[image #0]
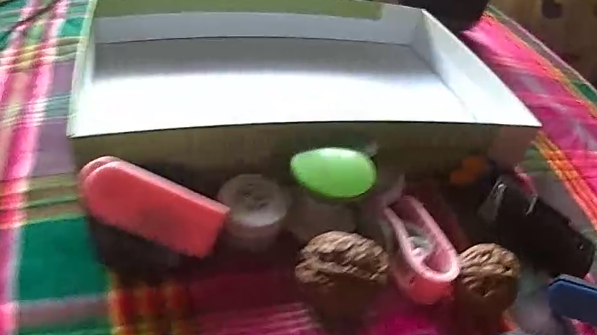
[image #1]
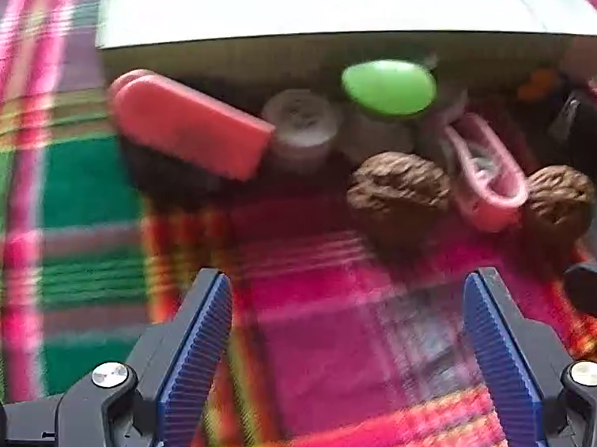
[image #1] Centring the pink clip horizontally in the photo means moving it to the left.
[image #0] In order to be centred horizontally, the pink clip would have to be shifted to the left.
